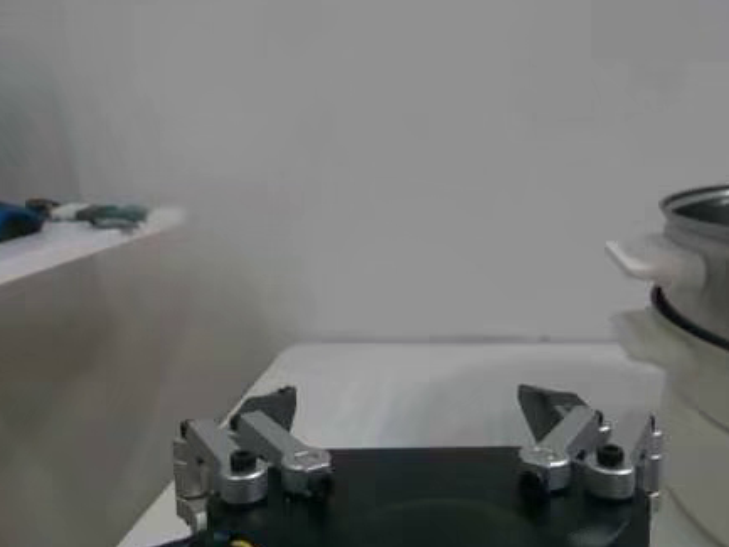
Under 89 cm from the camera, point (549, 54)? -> Yes
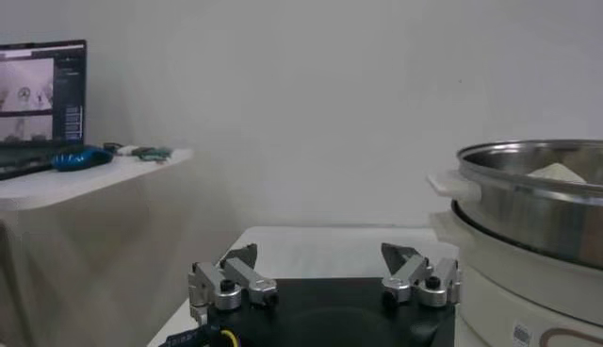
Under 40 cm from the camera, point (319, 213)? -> No
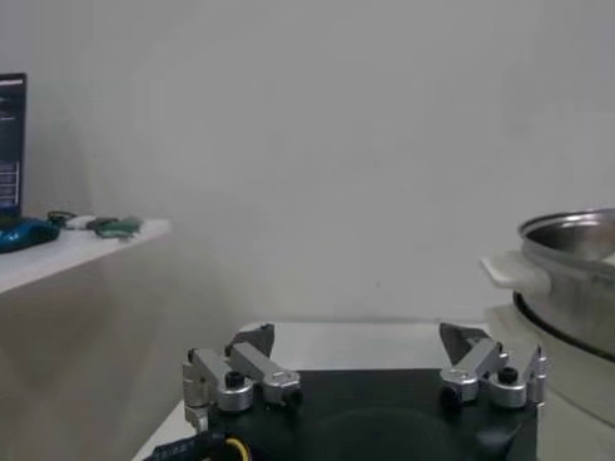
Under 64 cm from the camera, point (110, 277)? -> No
